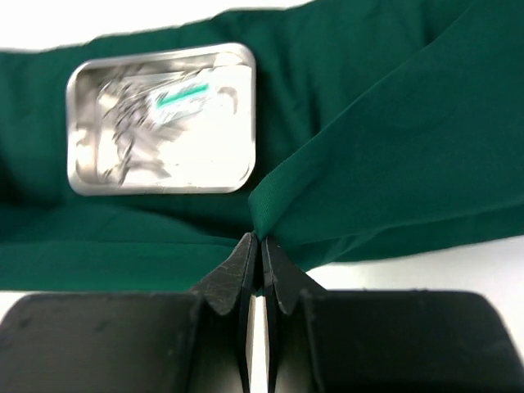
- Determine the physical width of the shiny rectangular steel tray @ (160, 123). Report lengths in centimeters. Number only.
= 24.0
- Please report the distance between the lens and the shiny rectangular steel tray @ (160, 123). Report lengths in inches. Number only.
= 16.4
